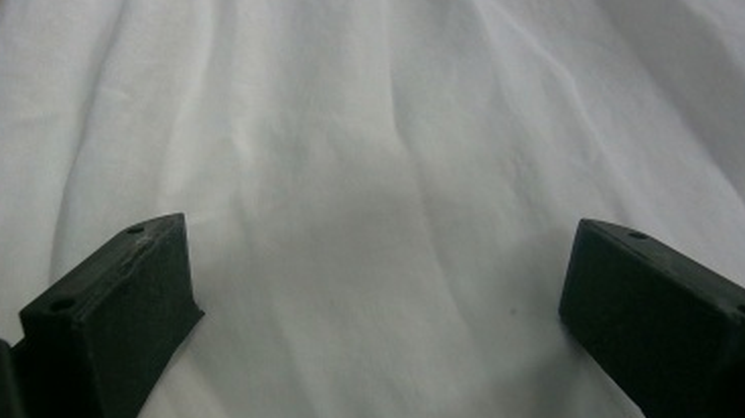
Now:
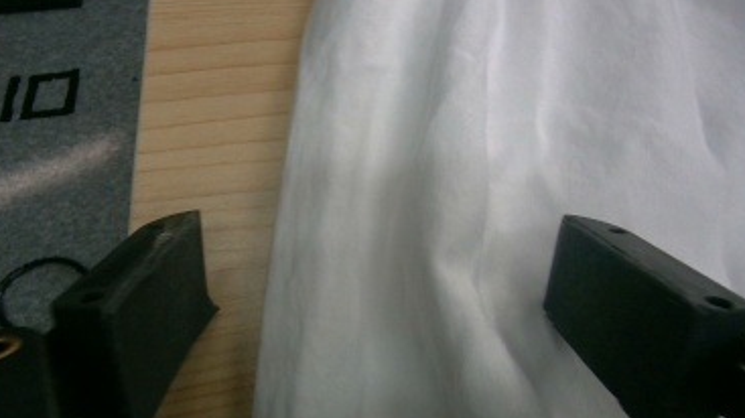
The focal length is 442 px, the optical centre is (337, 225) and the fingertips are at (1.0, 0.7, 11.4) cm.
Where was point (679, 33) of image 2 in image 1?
[376, 15]
